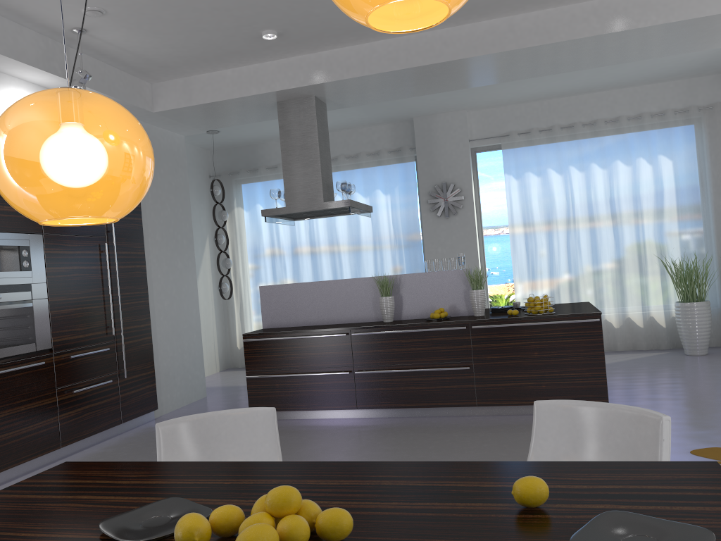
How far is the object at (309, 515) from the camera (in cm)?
140.5
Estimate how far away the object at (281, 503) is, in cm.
137.8
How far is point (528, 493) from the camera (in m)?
1.40
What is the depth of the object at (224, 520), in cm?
141.6
